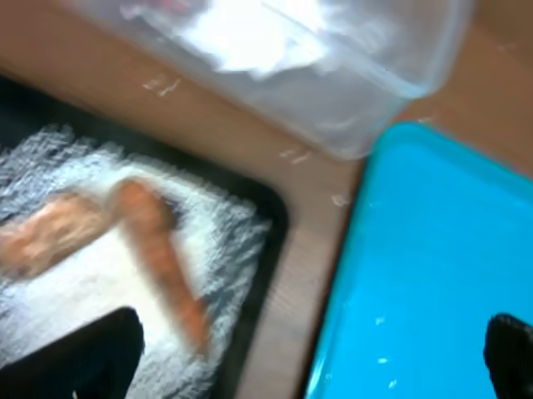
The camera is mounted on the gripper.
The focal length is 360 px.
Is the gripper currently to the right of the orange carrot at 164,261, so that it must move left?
yep
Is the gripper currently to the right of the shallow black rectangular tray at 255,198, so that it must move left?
yep
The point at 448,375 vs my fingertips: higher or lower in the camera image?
In the camera image, the point at 448,375 appears lower than the fingertips.
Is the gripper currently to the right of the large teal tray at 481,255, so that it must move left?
nope
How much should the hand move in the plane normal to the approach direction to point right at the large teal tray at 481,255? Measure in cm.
The gripper should go 16 cm right and 12 cm down.
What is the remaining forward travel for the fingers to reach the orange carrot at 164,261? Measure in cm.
About 11 cm, forward only.
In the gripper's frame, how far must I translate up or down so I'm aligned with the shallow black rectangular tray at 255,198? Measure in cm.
You'd move 4 cm down.
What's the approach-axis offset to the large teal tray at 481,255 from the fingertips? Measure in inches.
Approximately 8 in.
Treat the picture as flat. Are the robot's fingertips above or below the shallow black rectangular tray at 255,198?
The robot's fingertips appear below the shallow black rectangular tray at 255,198 in the picture.
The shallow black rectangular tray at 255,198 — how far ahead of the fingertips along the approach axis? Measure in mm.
About 164 mm along the axis.
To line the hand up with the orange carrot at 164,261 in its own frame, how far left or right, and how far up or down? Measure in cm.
The in-plane displacement from the gripper axis to the orange carrot at 164,261 amounts to 9 cm left and 6 cm down.
